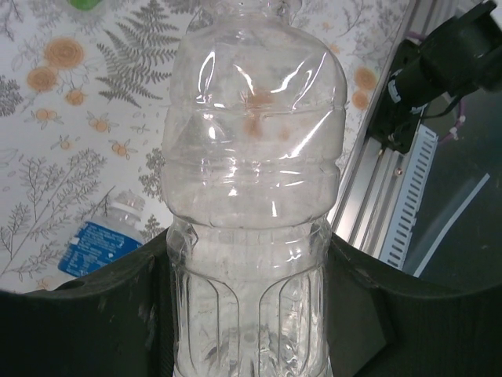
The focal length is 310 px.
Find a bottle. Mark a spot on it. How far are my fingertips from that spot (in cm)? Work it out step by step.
Where the fingertips would meet: at (250, 228), depth ~ 14.9 cm
Bottle: at (108, 237), depth ~ 26.8 cm
Ahead = object depth - fingertip depth = 26.8 - 14.9 = 11.9 cm
Right of the fingertips ~ -12.3 cm
Down from the fingertips ~ 2.4 cm
Total distance = sqrt(ahead**2 + right**2 + down**2) = sqrt(11.9**2 + (-12.3)**2 + 2.4**2) = 17.3 cm
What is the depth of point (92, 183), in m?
0.331
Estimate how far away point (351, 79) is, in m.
0.461
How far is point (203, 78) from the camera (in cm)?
8.5
